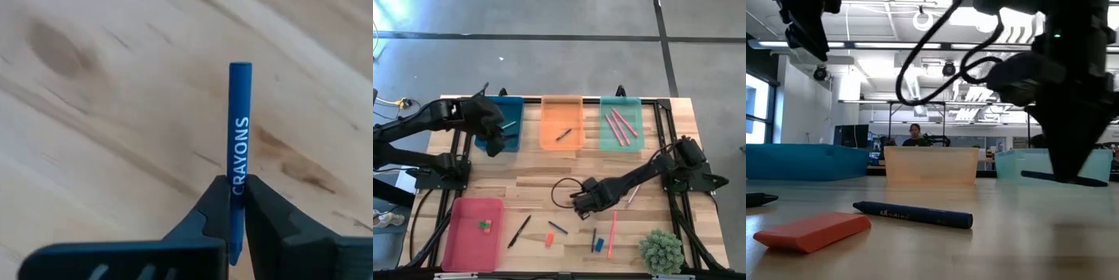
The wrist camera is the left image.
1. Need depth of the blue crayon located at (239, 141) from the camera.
about 9.3 cm
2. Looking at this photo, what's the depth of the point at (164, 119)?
about 12.7 cm
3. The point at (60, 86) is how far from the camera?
about 13.0 cm
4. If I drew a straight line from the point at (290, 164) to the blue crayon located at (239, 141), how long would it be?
about 4.7 cm
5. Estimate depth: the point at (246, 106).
about 9.0 cm
